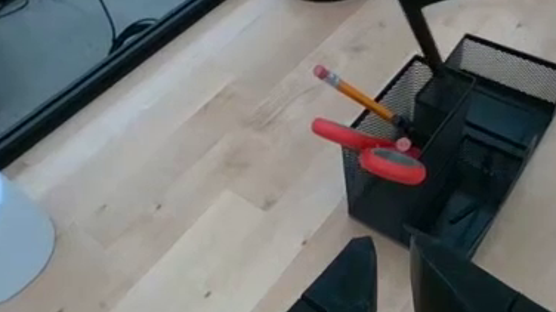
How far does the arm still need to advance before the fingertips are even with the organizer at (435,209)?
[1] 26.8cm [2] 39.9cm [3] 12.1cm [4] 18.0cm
[1] 26.8cm
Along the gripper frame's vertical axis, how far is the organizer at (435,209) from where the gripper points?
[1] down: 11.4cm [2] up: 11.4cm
[1] down: 11.4cm
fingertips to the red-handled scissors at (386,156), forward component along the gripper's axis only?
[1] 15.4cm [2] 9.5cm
[1] 15.4cm
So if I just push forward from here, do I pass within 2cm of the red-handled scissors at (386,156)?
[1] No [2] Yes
[1] No
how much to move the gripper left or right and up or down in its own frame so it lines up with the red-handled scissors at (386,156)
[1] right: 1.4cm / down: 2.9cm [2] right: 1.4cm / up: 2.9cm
[1] right: 1.4cm / down: 2.9cm
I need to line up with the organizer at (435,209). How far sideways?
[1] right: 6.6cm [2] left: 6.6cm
[1] right: 6.6cm
